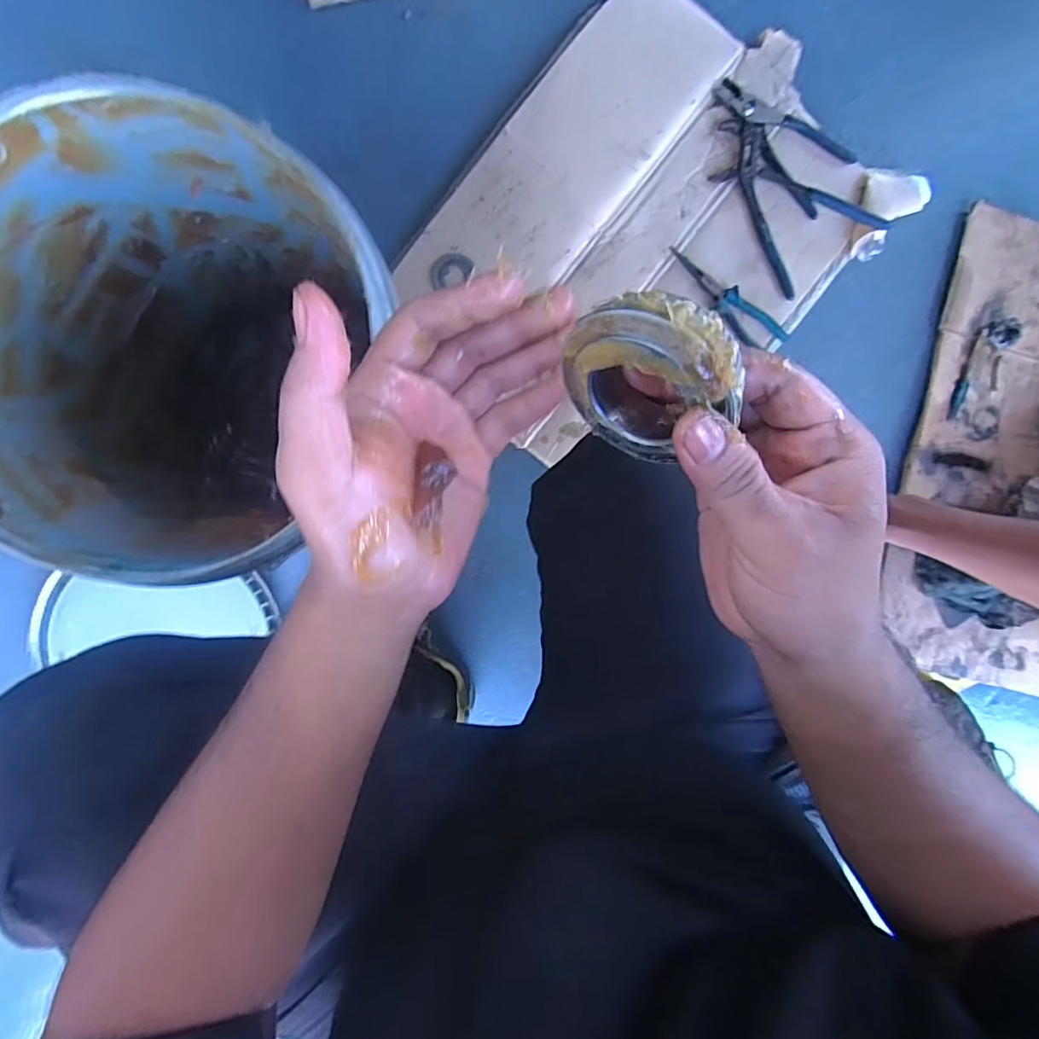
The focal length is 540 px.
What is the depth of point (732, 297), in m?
0.708
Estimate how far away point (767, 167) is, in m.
0.704
